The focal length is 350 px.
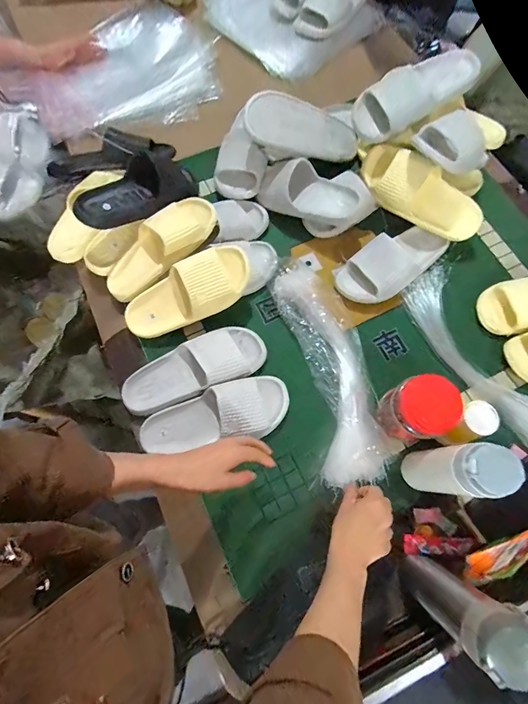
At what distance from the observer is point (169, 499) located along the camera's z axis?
0.617 meters

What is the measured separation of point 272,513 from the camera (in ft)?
1.996

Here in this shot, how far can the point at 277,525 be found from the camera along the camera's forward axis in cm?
60.1

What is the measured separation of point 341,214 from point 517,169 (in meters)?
0.969

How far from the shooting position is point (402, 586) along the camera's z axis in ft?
1.831

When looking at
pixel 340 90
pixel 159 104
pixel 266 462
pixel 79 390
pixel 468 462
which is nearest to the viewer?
pixel 468 462

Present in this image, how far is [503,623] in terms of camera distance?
1.167 ft

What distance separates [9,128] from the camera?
69.2 cm

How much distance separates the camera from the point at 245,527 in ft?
1.988

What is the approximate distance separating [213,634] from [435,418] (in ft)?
1.550

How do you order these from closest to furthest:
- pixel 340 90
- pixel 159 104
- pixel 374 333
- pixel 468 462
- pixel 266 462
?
pixel 468 462 → pixel 266 462 → pixel 374 333 → pixel 159 104 → pixel 340 90

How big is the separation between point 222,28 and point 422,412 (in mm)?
1128

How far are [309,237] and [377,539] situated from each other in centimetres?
59.2

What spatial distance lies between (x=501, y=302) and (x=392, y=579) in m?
0.549

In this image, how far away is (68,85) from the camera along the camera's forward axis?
94.8cm

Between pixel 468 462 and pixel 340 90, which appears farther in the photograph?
pixel 340 90

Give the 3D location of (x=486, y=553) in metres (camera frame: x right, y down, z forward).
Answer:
(0.267, 0.241, 0.419)

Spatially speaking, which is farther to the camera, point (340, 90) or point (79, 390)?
point (340, 90)

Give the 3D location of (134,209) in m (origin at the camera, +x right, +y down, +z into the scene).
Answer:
(-0.258, -0.282, 0.696)

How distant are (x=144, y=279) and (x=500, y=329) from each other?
69.9 cm

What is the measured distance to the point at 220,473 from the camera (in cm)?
44.4

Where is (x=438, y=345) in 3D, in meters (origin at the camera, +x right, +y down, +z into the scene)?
(0.349, -0.013, 0.702)

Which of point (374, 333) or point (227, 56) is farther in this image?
point (227, 56)
